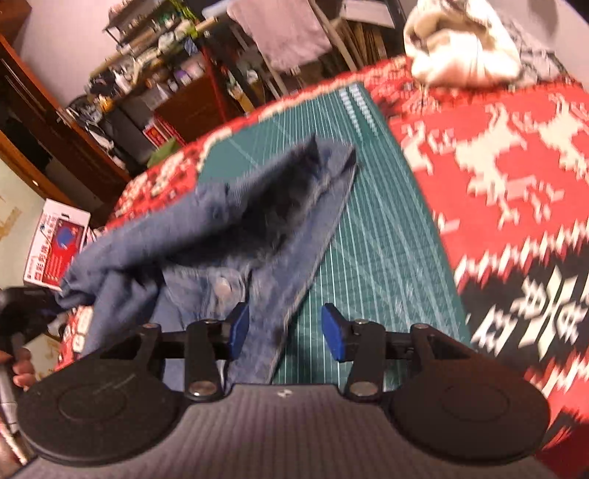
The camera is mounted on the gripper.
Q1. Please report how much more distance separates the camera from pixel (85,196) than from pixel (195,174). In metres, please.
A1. 2.099

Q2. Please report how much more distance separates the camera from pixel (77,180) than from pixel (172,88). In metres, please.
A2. 0.874

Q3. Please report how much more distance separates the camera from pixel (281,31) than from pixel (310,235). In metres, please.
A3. 0.564

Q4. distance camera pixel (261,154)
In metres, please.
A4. 0.371

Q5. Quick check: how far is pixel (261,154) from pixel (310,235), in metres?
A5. 0.188

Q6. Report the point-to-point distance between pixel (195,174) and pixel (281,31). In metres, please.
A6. 0.770

